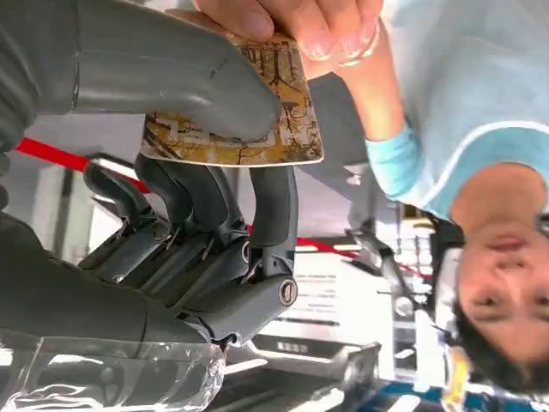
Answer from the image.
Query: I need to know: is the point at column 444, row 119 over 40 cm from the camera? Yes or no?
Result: yes
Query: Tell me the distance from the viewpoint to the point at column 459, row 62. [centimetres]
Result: 62.0 cm
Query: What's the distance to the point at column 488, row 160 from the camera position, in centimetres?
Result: 61.0 cm
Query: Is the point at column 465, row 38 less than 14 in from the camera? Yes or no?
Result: no
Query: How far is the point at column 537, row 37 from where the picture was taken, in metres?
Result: 0.570 m
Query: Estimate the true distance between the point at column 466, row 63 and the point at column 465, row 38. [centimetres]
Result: 4.1 cm
